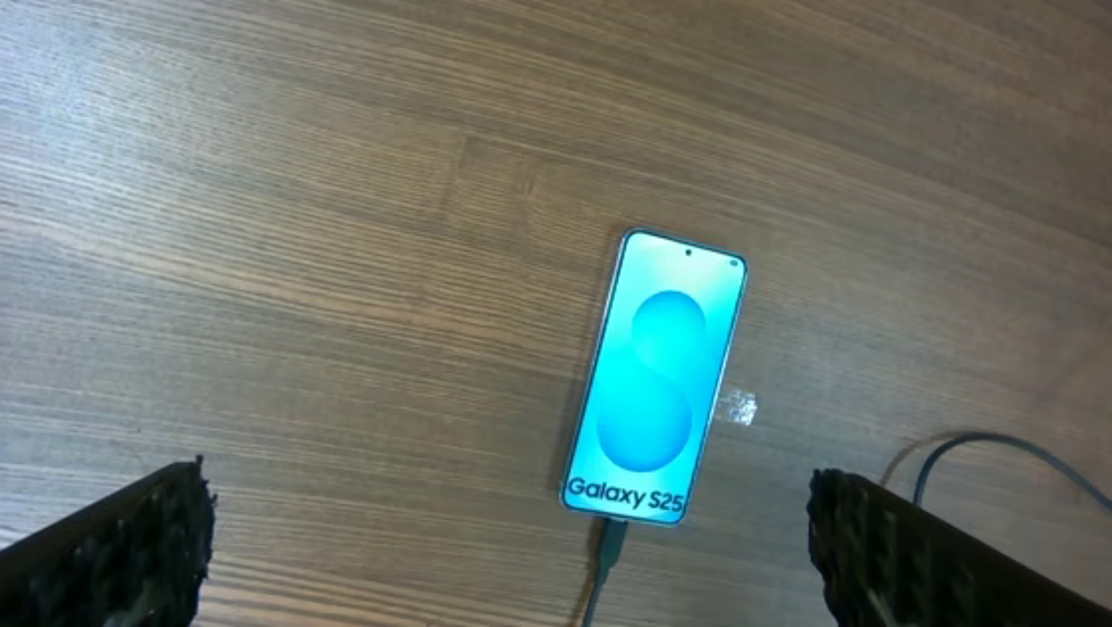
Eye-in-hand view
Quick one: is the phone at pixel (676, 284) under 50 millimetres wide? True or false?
False
